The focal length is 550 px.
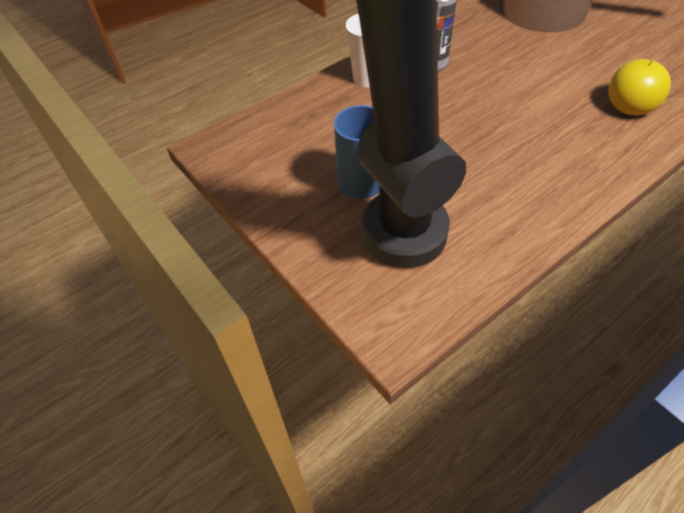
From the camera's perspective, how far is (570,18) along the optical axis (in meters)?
0.99

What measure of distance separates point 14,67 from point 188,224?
123.6cm

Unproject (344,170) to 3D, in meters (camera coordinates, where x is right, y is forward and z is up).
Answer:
(0.004, 0.744, 0.117)

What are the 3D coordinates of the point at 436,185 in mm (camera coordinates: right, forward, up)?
(104, 602, 78)

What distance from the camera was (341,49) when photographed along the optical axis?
217.4cm

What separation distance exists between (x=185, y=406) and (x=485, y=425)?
0.71 m

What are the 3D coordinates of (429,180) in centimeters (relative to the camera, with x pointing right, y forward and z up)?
(9.4, 58.8, 8.1)

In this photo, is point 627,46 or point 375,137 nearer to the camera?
point 375,137

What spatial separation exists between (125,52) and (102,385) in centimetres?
146.1

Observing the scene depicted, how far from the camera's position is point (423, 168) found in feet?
1.86

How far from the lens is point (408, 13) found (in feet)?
1.42

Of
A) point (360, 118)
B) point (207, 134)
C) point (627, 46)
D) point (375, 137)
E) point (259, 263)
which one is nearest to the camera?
point (375, 137)

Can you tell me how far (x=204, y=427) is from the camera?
1280 mm

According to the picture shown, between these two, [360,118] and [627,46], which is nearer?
[360,118]

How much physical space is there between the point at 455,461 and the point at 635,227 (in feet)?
2.91

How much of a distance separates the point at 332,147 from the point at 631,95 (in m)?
0.45

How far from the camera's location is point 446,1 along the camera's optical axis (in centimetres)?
84.1

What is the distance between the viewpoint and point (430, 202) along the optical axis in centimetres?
61.9

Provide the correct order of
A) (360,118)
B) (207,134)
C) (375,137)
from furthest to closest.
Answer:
(207,134)
(360,118)
(375,137)

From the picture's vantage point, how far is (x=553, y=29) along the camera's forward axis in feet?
3.29

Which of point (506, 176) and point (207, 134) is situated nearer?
point (506, 176)

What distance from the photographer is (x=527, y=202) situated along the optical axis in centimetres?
76.2

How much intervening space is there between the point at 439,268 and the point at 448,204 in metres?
0.11
